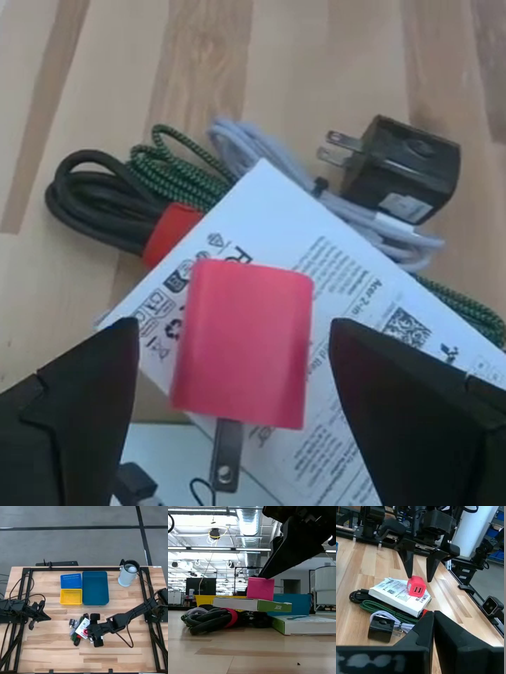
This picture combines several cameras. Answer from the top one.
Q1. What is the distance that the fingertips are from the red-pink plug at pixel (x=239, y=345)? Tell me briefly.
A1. That's about 3 mm.

